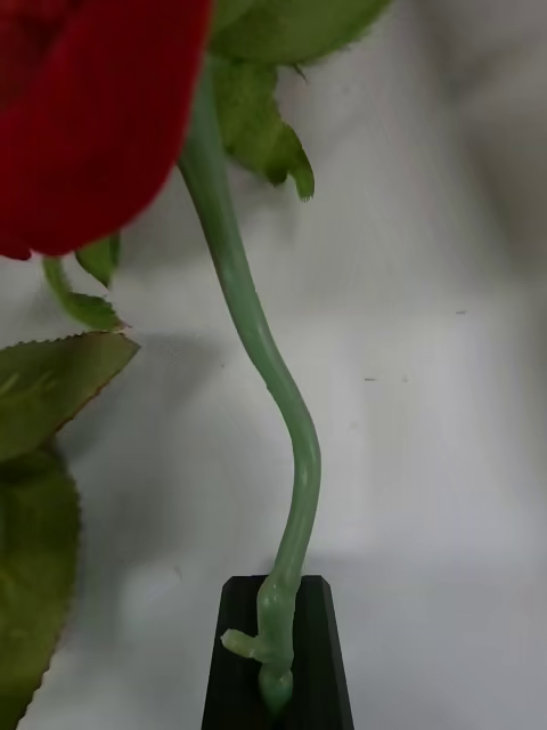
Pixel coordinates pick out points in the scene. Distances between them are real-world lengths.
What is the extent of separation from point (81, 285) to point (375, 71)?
0.246 feet

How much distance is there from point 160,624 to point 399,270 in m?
0.103

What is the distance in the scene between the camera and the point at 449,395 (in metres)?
0.096

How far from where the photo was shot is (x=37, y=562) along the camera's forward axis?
0.101 meters

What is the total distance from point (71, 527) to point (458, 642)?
0.096 m

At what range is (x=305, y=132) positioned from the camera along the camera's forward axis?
9.0 centimetres

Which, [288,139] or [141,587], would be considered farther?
[141,587]

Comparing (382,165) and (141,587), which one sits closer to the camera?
(382,165)

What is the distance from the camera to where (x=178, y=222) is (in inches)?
3.74

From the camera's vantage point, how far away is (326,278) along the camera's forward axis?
94mm

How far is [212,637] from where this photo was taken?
11.2 cm

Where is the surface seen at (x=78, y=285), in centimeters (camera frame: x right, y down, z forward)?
(-4.2, -1.8, 9.9)

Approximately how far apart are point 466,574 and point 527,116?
98 mm

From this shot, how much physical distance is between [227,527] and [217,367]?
3.8 cm

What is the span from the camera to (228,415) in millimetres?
101

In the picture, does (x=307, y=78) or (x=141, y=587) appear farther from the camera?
(x=141, y=587)

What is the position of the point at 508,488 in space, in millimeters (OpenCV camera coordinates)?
(53, 27, 98)

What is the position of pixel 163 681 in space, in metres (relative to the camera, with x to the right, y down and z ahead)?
(-0.027, 0.082, 0.116)

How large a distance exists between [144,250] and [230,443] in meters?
0.047

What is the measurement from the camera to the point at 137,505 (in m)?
0.106

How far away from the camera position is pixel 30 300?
10.1 centimetres
